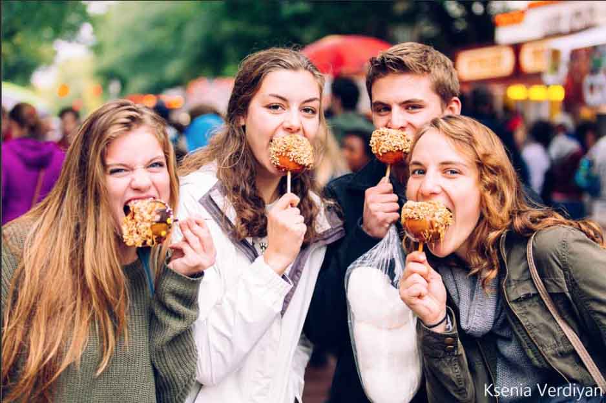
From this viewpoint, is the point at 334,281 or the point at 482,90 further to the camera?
the point at 482,90

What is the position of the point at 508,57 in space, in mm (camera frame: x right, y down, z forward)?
(4060, -2836, 13914)

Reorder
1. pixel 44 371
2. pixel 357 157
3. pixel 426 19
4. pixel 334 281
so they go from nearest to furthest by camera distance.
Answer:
pixel 44 371, pixel 334 281, pixel 357 157, pixel 426 19

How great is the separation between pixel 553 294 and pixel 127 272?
165cm

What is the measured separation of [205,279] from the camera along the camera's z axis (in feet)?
9.53

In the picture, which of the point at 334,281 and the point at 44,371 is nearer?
the point at 44,371

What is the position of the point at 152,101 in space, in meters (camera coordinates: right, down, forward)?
(-6.56, -4.36, 30.81)

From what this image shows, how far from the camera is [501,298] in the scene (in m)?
2.78

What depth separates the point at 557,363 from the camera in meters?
2.61

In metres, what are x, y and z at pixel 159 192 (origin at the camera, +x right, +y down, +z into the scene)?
(-0.57, -0.04, 2.79)

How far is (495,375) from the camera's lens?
2.76 m

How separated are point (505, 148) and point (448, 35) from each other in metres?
15.0

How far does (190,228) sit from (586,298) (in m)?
1.50

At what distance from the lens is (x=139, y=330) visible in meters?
2.69

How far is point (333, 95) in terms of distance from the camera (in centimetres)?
819

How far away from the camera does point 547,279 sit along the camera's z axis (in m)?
2.66

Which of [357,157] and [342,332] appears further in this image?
[357,157]

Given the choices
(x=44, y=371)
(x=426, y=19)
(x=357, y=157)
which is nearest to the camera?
(x=44, y=371)

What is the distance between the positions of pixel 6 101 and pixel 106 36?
22642 mm

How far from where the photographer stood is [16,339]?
8.25 ft

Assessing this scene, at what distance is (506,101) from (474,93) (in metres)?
7.96

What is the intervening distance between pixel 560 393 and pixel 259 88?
69.8 inches

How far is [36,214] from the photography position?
279cm
